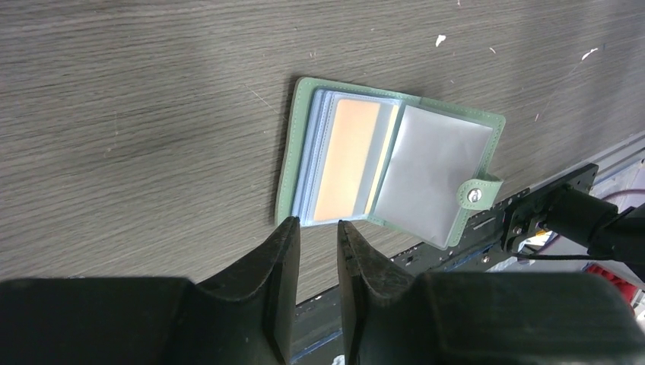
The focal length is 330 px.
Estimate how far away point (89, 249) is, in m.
0.174
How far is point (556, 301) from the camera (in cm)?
3.2
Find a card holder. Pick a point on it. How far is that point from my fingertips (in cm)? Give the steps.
Where the fingertips would meet: pixel (317, 224), depth ≈ 14.9 cm
Card holder: pixel (388, 153), depth ≈ 24.2 cm
Forward = object depth - fingertip depth = 24.2 - 14.9 = 9.3 cm
Right of the fingertips ≈ 5.1 cm
Down from the fingertips ≈ -4.0 cm
Straight-line distance = √(forward² + right² + down²) = √(9.3² + 5.1² + (-4.0)²) = 11.3 cm
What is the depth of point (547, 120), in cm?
36.4
